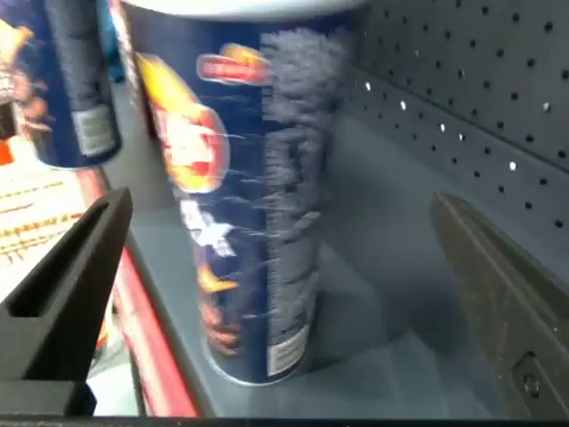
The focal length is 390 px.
From the surface at (364, 170), how far is the surface at (511, 87)? Reply in plain English.
That's roughly 0.15m.
In the actual world, the surface at (567, 405) is how far from the surface at (77, 253)? Reply in plain English.
Best guess: 0.11m.
For this image, determine the depth of the surface at (567, 405). Reply in plain English.
Its depth is about 0.07m.
depth check: the surface at (80, 242) vs the surface at (506, 144), which is farther
Reply in plain English.
Probably the surface at (506, 144).
From the camera's point of view, which is nearer: the surface at (77, 253) or the surface at (511, 87)? Reply in plain English.
The surface at (77, 253), by the look of it.
How far into the scene is the surface at (266, 184), counting from the camera? Reply in plain English.
Around 0.16m.
